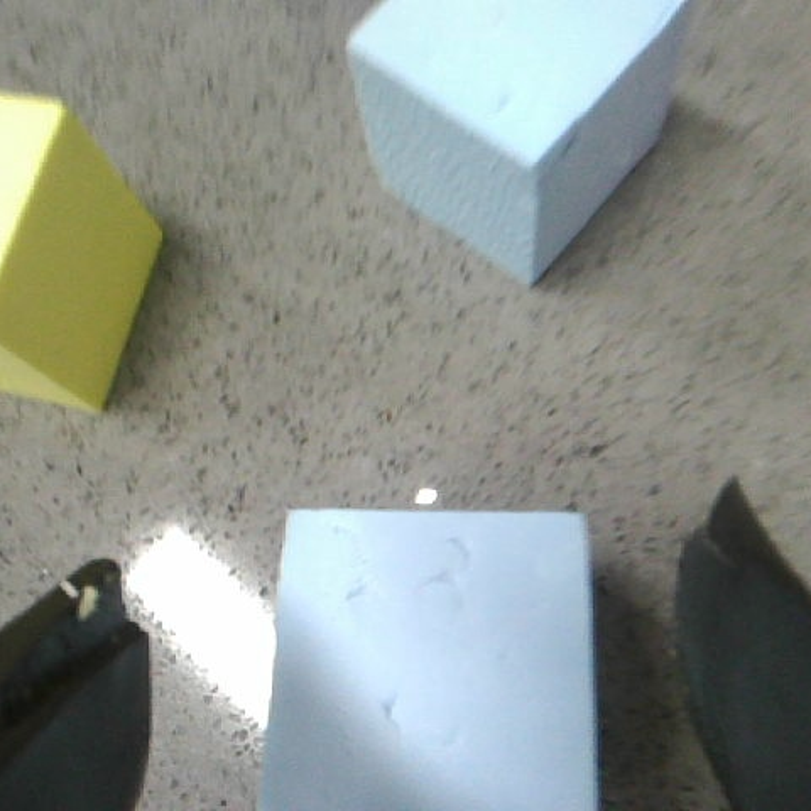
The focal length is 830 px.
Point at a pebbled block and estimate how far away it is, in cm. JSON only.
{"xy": [519, 110], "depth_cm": 18.8}
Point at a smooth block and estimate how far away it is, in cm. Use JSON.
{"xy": [435, 661], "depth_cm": 15.0}
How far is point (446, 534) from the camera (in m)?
0.158
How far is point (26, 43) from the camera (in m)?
0.297
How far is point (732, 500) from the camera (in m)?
0.155
